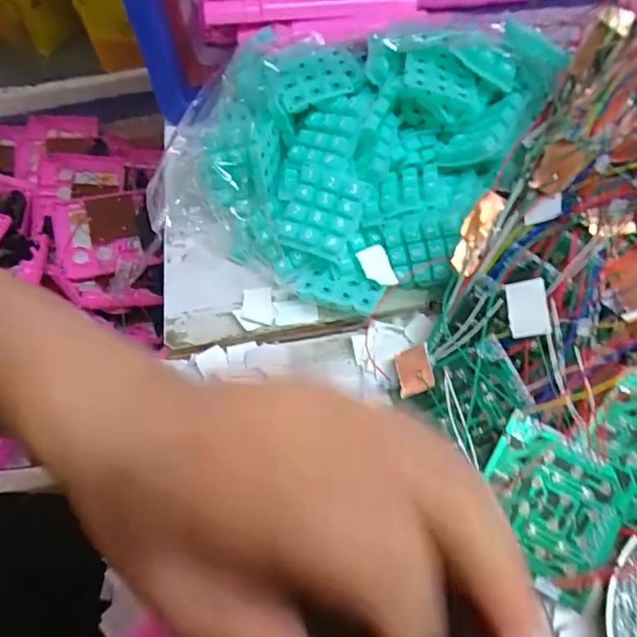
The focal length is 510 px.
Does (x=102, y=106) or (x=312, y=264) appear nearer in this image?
(x=312, y=264)

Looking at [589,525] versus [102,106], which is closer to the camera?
[589,525]

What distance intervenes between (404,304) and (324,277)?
0.059m

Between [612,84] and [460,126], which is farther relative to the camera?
[460,126]

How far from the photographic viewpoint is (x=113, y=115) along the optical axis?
108.9 centimetres

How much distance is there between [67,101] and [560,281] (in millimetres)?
1100

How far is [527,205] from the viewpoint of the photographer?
11.61 inches

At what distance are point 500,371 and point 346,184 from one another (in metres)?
0.156

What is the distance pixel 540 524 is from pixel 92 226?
774 millimetres

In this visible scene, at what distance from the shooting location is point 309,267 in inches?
14.13

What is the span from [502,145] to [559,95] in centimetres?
4.1

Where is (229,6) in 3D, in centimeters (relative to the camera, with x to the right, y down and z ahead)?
(-6.9, -24.2, 39.9)

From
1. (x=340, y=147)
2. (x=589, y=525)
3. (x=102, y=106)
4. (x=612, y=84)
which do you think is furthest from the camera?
(x=102, y=106)

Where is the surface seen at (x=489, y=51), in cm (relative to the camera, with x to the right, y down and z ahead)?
(11.2, -17.5, 33.7)

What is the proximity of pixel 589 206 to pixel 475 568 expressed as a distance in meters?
0.229

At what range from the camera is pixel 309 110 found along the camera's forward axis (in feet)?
1.210

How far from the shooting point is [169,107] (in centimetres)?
47.5

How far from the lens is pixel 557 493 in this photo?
10.16 inches

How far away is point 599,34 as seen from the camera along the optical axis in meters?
0.297

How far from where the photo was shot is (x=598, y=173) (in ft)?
0.892

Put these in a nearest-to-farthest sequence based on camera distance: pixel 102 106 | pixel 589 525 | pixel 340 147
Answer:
pixel 589 525, pixel 340 147, pixel 102 106

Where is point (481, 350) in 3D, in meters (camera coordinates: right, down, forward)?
(0.096, 0.019, 0.304)

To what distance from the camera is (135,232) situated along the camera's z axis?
79.3 centimetres
